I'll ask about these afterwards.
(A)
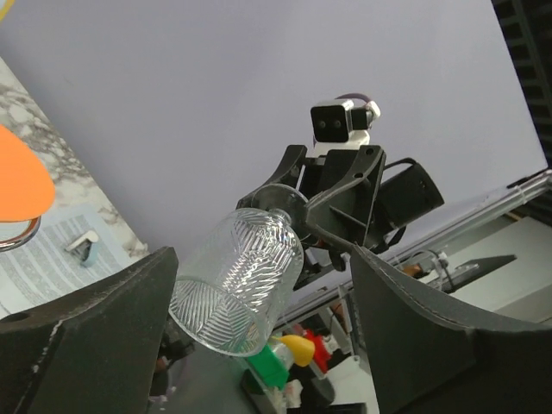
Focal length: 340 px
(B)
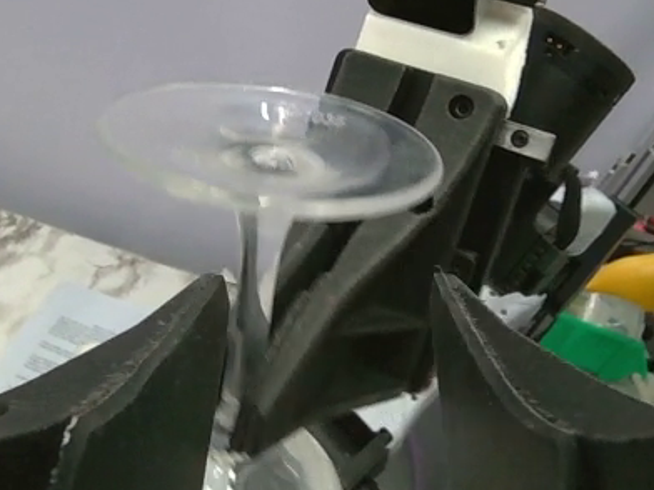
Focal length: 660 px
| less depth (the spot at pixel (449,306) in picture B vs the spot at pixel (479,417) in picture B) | The spot at pixel (479,417) in picture B |
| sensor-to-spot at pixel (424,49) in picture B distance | 21.0 cm |
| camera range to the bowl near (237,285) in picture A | 18.2 cm |
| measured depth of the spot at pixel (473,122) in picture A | 76.5 cm |
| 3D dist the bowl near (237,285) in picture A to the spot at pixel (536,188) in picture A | 89.1 cm |
